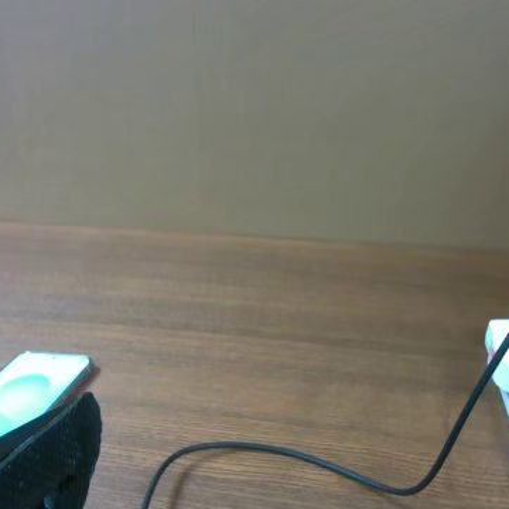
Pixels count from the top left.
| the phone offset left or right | Left by 230 mm |
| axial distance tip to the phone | 200 mm |
